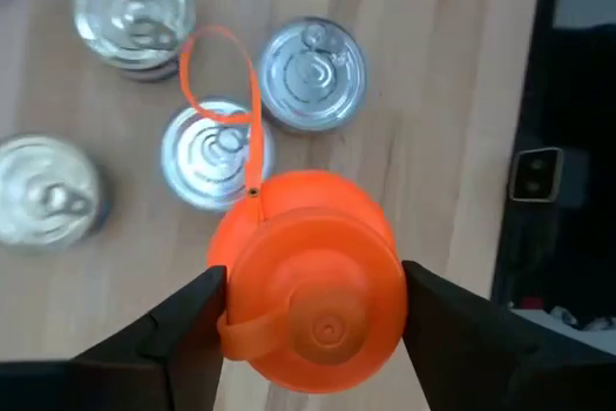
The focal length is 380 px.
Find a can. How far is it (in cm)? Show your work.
Location: (311, 67)
Endpoints: (258, 74), (366, 74)
Apparent size = 366 - 258 = 108 px
True size ≈ 8.3 cm
Depth = focal length * true size / apparent size = 380 * 8.3 / 108 = 29.2 cm
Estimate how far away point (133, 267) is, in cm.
30.7
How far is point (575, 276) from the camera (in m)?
0.344
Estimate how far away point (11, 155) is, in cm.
25.7
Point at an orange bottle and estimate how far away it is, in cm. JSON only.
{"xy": [313, 318], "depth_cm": 8.5}
